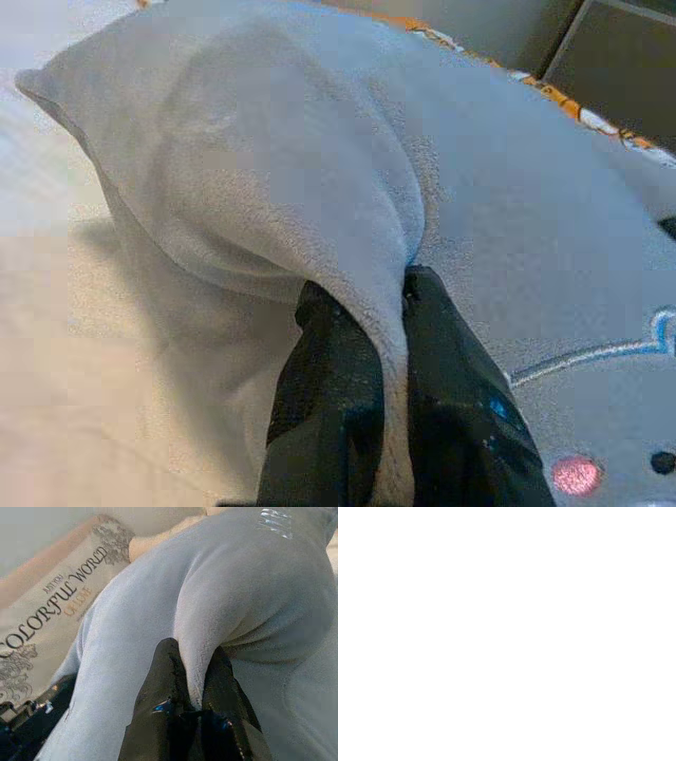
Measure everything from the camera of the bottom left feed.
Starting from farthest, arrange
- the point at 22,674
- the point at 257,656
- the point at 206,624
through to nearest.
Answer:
the point at 22,674
the point at 257,656
the point at 206,624

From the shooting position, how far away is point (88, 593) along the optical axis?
90.0 cm

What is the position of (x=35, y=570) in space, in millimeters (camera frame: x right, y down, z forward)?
(-511, -235, 817)

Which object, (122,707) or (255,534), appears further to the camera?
(255,534)

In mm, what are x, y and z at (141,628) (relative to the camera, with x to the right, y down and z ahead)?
(-14, -2, 112)

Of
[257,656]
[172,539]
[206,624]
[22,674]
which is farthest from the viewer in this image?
[22,674]

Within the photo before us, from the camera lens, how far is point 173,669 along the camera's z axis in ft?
0.216

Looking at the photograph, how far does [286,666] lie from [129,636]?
0.082m

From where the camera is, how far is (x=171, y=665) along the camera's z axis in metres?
0.068

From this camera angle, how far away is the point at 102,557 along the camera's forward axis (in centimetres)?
100.4

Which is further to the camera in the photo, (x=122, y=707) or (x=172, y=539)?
(x=172, y=539)

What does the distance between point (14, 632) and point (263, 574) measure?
0.834m

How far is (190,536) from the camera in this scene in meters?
0.134

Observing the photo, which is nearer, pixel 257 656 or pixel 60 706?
pixel 257 656

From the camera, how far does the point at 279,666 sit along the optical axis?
4.19 inches

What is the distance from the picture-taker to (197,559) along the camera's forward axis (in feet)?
0.370

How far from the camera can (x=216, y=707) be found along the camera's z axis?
5.8 centimetres

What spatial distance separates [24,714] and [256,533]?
197 mm

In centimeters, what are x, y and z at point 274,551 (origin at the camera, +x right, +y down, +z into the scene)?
(4.9, -3.8, 10.0)

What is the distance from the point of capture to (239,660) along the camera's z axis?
10.4 centimetres

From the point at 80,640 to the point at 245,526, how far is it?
0.483ft

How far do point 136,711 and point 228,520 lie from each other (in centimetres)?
12.6

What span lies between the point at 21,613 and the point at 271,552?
0.854 meters
